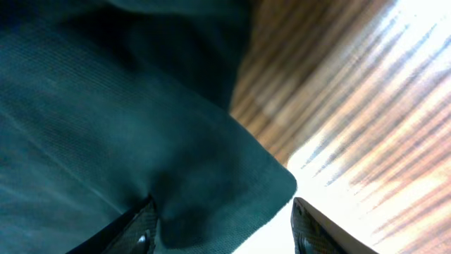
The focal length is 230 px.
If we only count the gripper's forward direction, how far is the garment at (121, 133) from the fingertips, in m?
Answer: roughly 0.015 m
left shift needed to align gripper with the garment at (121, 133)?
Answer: yep
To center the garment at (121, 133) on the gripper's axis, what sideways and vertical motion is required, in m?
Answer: 0.043 m to the left; 0.027 m up
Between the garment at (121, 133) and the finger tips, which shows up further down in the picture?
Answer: the finger tips
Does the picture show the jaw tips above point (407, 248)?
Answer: yep
